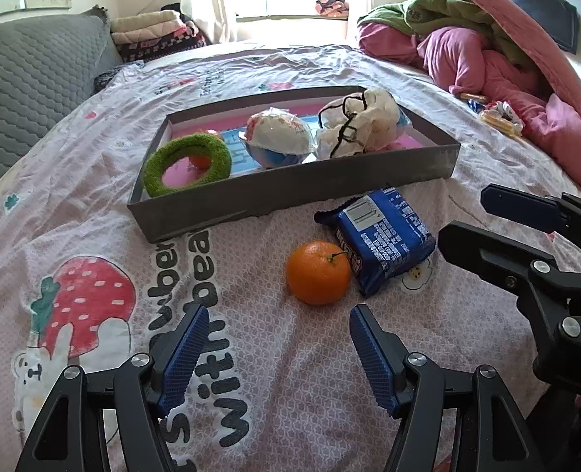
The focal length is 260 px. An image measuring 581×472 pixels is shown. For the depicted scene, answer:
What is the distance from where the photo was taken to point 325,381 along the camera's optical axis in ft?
0.375

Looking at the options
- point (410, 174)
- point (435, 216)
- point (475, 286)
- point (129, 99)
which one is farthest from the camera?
point (129, 99)

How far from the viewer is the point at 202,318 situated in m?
0.105

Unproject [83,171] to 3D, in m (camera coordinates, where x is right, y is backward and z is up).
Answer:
(-0.277, -0.256, 0.089)

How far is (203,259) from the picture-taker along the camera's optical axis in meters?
0.163

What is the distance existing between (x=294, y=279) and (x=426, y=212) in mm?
128

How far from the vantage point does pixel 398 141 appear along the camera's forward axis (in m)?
0.258

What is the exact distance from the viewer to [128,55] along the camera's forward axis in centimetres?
120.6

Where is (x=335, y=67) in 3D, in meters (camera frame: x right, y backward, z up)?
(0.124, -0.571, 0.448)

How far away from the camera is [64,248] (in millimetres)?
168

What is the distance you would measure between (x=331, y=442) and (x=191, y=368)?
0.245ft

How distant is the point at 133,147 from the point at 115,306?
0.259 m

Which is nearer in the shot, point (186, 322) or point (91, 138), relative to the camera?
point (186, 322)

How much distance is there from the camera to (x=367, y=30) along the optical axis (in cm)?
77.0

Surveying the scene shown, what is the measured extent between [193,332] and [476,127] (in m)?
0.495

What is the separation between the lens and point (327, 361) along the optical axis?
122 millimetres

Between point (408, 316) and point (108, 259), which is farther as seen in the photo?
point (108, 259)

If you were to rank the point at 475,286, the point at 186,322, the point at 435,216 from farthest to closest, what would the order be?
the point at 435,216 > the point at 475,286 > the point at 186,322

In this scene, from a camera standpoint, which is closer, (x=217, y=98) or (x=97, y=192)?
(x=97, y=192)

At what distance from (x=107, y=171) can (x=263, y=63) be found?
1.837 feet

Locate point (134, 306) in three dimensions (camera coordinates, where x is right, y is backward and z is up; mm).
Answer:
(-98, -136, -45)

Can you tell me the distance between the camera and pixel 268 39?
2.198 meters
